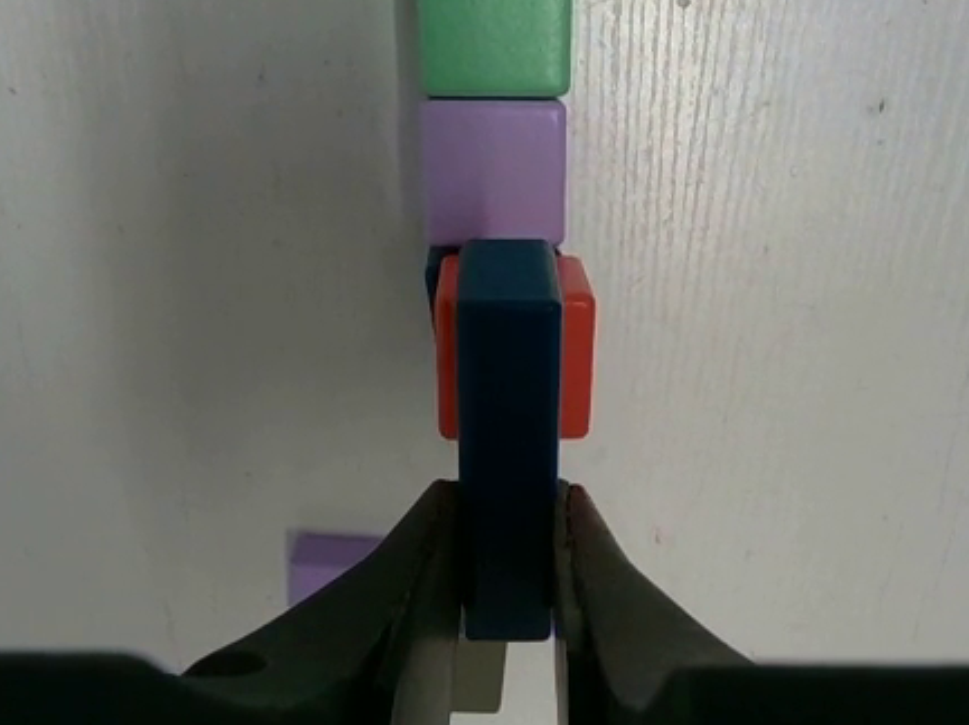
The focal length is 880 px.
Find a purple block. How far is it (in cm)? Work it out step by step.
Pixel: (495, 155)
Opposite edges: (424, 173), (565, 173)
Size in pixels = 565 - 424 = 141 px
Physical size ≈ 2.9 cm
Depth = focal length * physical size / size in pixels = 880 * 2.9 / 141 = 18.1 cm
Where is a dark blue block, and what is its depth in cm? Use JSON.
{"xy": [511, 300], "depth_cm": 12.0}
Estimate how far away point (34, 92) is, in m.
0.195
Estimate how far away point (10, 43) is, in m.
0.190
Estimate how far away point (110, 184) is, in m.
0.204
